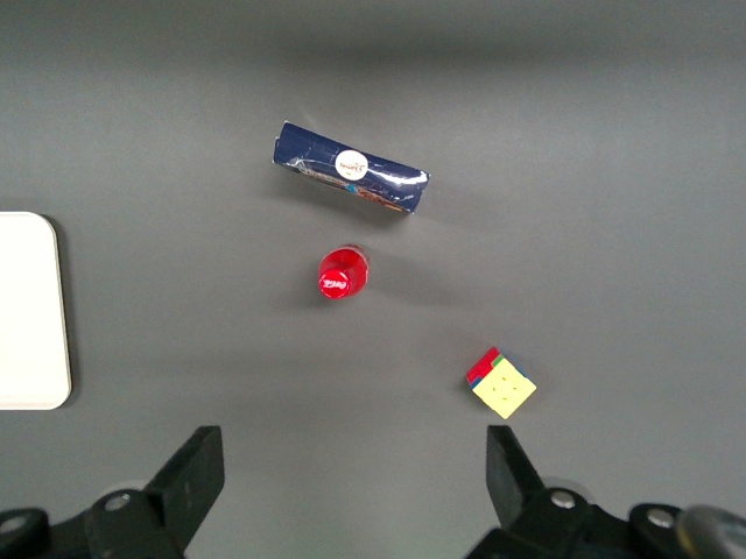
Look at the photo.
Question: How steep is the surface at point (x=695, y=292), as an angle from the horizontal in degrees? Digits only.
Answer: 0

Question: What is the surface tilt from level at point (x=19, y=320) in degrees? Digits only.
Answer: 1

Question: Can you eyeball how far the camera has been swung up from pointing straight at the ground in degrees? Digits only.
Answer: 7

